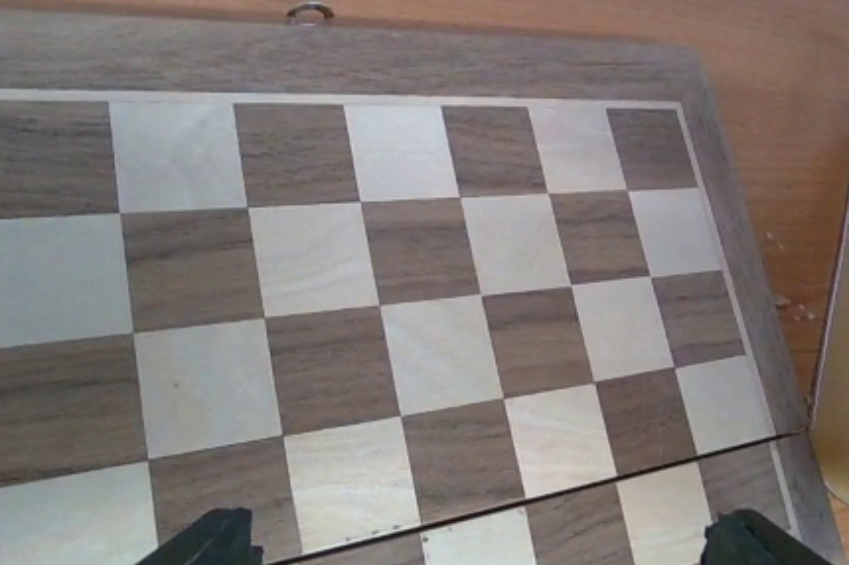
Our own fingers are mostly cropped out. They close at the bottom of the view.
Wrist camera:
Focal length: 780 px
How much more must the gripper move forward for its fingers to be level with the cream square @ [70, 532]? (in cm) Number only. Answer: 5.3
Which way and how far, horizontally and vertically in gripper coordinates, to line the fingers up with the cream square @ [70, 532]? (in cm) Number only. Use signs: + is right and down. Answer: (-8.8, 4.6)
